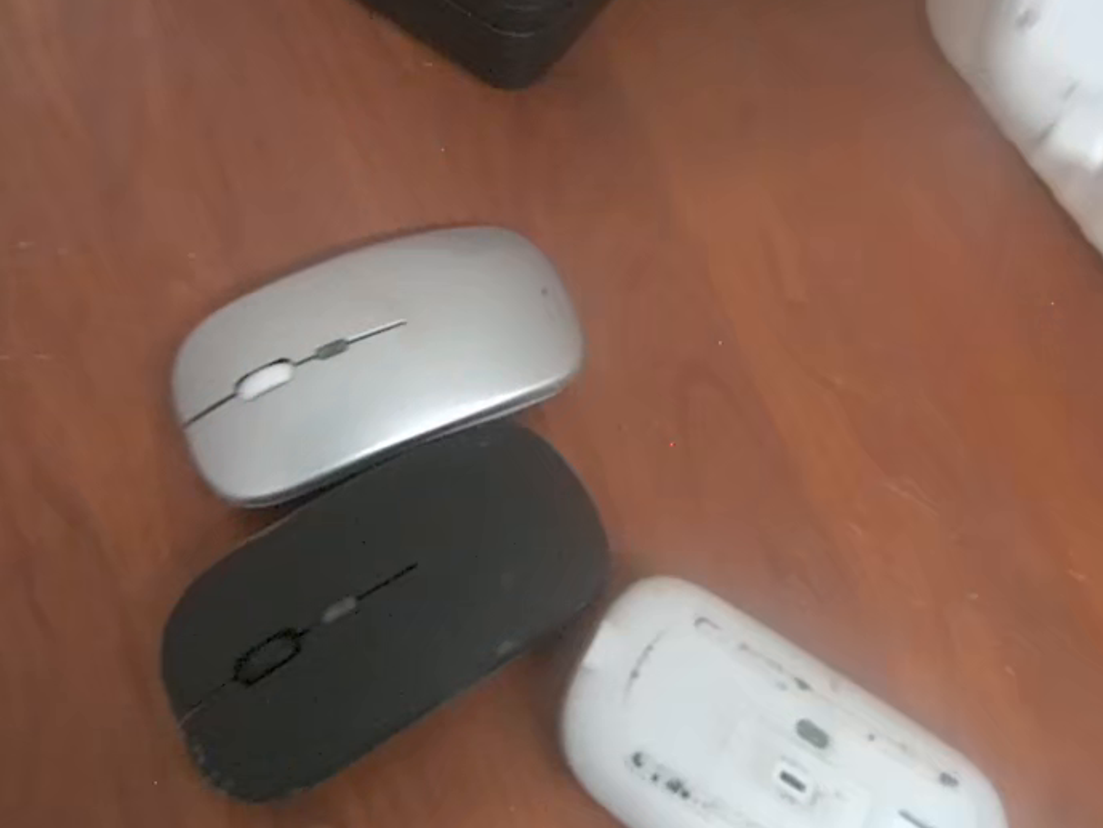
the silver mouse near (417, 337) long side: 107 mm.
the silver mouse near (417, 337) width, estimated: 54 mm.
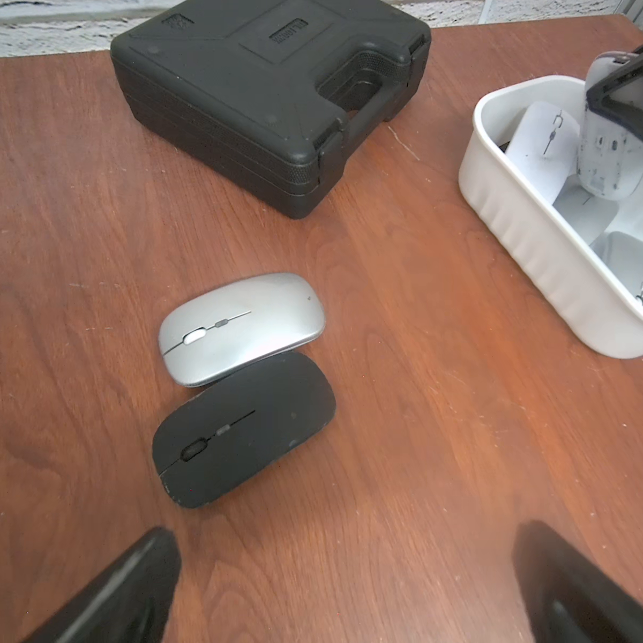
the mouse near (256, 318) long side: 107 mm.
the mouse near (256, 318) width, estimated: 55 mm.
